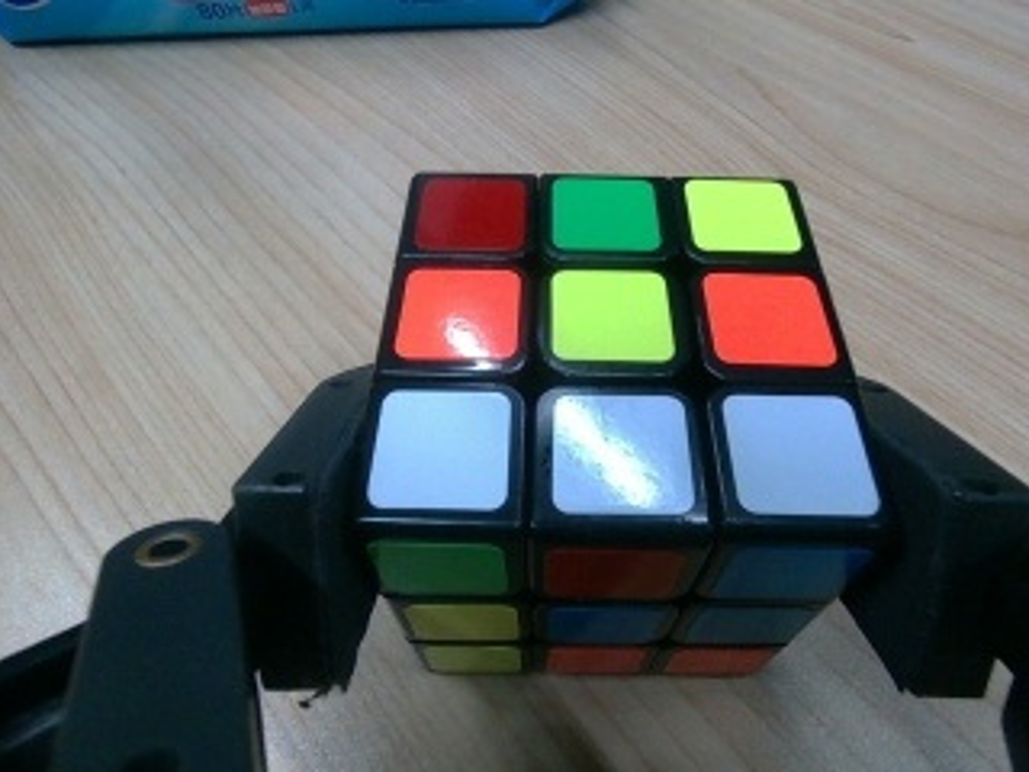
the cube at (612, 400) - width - 0.050 m.
